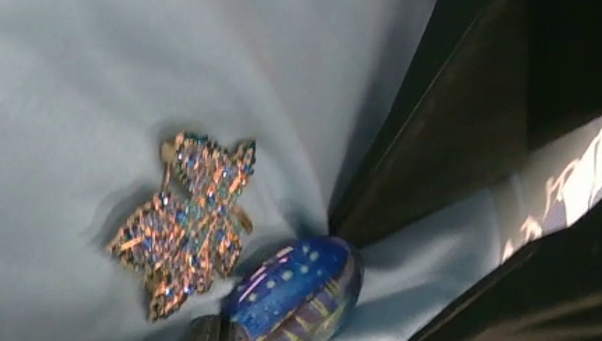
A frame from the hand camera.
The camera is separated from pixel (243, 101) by 131 mm.
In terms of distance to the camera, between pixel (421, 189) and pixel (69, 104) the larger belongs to pixel (421, 189).
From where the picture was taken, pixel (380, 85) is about 161 mm away.
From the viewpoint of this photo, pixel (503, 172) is 152 mm away.
